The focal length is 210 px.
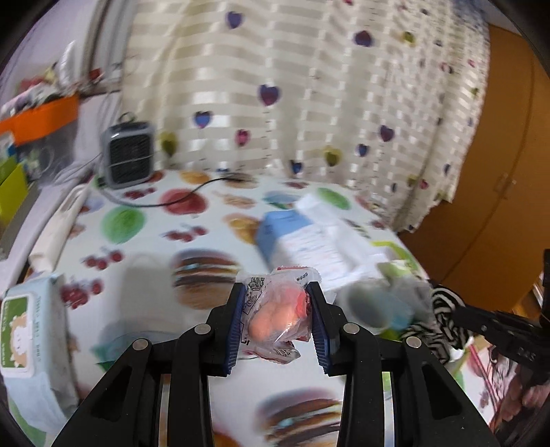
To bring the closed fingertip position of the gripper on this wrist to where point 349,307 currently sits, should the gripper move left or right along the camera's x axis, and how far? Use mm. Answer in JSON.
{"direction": "right", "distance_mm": 78}

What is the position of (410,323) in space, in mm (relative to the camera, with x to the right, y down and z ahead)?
(175, 116, 214)

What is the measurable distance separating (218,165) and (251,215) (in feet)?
0.775

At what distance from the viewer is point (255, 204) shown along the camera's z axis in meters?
0.423

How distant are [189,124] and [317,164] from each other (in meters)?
0.420

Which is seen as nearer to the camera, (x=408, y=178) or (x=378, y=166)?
(x=378, y=166)

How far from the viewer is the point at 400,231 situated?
1024 millimetres

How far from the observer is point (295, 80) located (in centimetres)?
45.6

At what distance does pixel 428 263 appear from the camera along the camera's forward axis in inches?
35.65

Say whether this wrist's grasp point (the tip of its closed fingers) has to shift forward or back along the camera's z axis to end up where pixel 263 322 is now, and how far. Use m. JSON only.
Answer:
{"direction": "back", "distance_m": 0.031}

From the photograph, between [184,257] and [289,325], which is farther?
[184,257]

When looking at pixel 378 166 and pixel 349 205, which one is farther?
pixel 378 166

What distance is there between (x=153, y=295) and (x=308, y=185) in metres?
0.470

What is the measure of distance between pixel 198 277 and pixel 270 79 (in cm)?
51.6

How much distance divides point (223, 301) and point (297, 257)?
0.332ft

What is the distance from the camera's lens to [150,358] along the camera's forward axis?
0.060 meters

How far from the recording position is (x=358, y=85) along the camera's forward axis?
19.07 inches

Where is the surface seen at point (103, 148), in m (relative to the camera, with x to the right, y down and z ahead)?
(-0.318, -0.158, 0.275)

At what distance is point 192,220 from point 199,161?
0.807ft

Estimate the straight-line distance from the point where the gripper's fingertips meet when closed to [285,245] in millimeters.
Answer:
128

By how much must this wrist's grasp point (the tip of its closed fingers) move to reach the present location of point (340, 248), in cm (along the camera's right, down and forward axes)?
(7.9, -1.7, 11.4)

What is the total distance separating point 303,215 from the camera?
0.288 meters

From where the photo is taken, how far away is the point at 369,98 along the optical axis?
504 millimetres

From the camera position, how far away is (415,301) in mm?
221

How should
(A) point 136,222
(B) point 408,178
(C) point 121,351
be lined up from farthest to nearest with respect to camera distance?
(B) point 408,178
(A) point 136,222
(C) point 121,351

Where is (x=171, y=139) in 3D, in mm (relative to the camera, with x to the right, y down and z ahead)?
(-259, -238, 453)

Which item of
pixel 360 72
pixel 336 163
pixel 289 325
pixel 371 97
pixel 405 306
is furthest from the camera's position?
pixel 336 163
